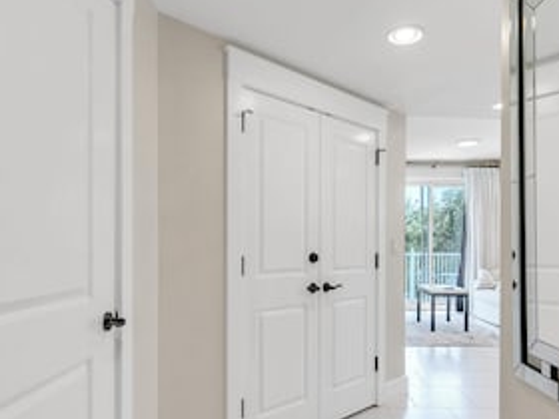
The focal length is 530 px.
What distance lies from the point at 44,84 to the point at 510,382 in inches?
61.8

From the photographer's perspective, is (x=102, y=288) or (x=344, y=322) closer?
(x=102, y=288)

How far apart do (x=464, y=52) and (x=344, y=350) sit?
1929mm

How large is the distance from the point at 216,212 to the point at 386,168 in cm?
171

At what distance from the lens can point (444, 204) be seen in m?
8.96

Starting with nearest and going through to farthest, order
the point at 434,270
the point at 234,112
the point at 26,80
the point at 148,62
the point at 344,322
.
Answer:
the point at 26,80 < the point at 148,62 < the point at 234,112 < the point at 344,322 < the point at 434,270

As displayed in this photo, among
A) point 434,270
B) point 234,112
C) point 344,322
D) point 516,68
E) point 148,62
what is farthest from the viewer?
point 434,270

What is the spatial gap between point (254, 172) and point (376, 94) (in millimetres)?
1296

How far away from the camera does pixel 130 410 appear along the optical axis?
1.86 metres

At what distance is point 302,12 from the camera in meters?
2.52

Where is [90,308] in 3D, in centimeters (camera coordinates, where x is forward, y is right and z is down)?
(162, -57, 31)

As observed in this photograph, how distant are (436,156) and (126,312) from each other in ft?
22.1

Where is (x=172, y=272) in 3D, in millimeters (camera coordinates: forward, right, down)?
(2448, -483, 301)

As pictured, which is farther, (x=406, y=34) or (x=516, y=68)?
(x=406, y=34)

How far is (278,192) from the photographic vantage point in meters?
3.03

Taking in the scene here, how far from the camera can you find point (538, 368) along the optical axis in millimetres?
1371

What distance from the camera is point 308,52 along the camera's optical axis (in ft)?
9.84

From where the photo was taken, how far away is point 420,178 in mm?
8543

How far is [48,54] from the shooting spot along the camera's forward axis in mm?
1442

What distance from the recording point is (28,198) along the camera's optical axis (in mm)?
1296

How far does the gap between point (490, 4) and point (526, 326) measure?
1.55m

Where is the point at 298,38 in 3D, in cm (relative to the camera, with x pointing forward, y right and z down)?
(281, 10, -83)

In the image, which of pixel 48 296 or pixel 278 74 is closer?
pixel 48 296
